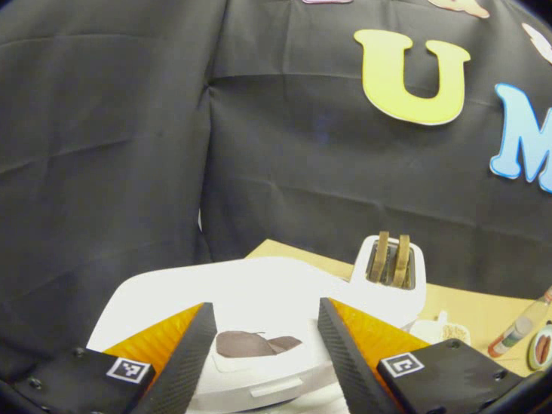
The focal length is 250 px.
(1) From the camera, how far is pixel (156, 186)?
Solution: 70.4 centimetres
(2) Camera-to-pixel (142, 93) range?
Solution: 56.0 centimetres
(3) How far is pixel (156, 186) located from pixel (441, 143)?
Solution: 87.5 centimetres
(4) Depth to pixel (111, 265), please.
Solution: 63.3 centimetres
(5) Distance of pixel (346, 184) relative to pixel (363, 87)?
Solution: 33.5 centimetres
